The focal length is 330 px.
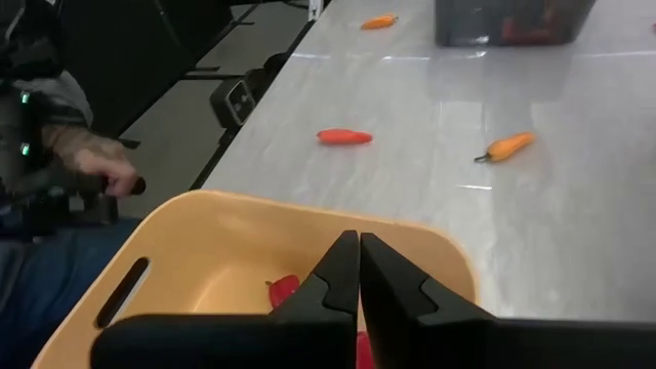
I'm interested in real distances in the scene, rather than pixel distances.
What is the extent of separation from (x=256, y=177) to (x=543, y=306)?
0.889ft

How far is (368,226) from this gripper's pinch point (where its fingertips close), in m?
0.09

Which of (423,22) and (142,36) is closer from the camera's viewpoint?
(423,22)

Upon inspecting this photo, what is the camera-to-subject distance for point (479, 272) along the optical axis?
0.25 metres

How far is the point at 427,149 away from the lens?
0.34m

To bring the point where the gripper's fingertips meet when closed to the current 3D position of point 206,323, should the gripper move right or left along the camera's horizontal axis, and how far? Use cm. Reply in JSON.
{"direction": "left", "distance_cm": 2.3}

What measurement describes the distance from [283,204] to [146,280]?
105mm

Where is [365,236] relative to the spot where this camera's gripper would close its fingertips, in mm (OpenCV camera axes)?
(1, -3, -8)

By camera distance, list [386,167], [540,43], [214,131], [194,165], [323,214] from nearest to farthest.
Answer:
[323,214]
[386,167]
[540,43]
[194,165]
[214,131]

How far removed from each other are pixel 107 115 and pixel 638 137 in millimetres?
2329

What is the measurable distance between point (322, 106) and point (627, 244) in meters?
0.32

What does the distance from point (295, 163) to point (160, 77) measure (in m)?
2.32

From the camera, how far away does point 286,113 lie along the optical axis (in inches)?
16.56

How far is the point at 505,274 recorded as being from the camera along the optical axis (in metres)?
0.24

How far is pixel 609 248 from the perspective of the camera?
243 millimetres

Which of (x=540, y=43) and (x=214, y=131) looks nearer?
(x=540, y=43)

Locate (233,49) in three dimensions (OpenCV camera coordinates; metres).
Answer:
(-0.741, -1.062, 2.581)

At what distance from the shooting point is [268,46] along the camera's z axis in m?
2.52

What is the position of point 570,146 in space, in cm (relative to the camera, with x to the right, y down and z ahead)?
(23.1, -3.8, 31.5)

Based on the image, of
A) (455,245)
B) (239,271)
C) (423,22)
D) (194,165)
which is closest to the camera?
(455,245)

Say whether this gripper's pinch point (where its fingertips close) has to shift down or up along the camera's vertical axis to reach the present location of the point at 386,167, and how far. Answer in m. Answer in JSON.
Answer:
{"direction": "up", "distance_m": 0.037}

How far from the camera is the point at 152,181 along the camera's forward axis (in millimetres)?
1663

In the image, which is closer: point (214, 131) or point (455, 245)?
point (455, 245)

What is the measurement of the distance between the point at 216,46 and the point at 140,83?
781 millimetres

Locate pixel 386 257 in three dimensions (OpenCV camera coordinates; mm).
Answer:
(15, 18, 84)

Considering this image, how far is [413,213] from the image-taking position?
0.29 metres

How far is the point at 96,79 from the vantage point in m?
1.88
